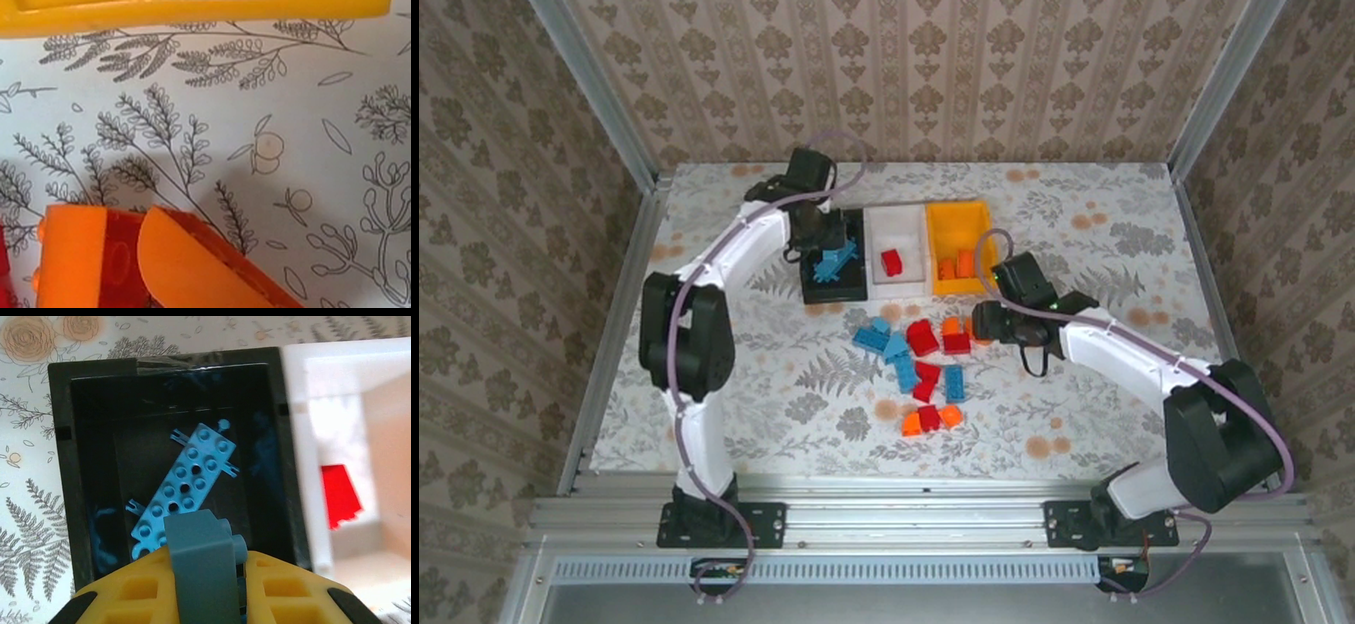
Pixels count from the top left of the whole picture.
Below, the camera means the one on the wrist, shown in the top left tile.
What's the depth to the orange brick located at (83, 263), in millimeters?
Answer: 156 mm
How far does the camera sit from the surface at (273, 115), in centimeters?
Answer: 17.9 cm
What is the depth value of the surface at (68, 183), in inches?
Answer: 7.7 in
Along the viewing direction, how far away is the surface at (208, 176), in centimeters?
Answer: 18.2 cm
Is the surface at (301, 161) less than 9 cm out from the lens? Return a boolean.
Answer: false
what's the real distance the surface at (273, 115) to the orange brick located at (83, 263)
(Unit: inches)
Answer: 2.9 in
